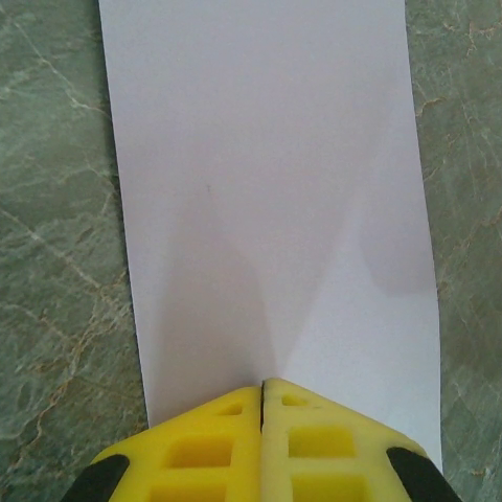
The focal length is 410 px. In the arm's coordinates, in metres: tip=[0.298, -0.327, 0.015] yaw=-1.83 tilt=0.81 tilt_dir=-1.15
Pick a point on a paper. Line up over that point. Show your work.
Paper: at (279, 250)
Going straight down, the gripper lands at: (262, 401)
Offset right in the image ≈ 0.006 m
Offset up in the image ≈ 0.036 m
Image right, in the arm's axes = (cos(yaw), sin(yaw)) = (cos(-1.83), sin(-1.83)) = (-0.256, -0.967)
Image up, in the arm's axes = (-sin(yaw), cos(yaw)) = (0.967, -0.256)
Move = offset right · image right + offset up · image up = 0.006 · (-0.256, -0.967) + 0.036 · (0.967, -0.256) = (0.033, -0.015) m
New position = tip + move = (0.298, -0.327) + (0.033, -0.015) = (0.331, -0.342) m
Length of the move = √(0.033² + (-0.015)²) = 0.036 m
Lined up to begin with (within 0.02 m)? 0.036 ≥ 0.02, so no
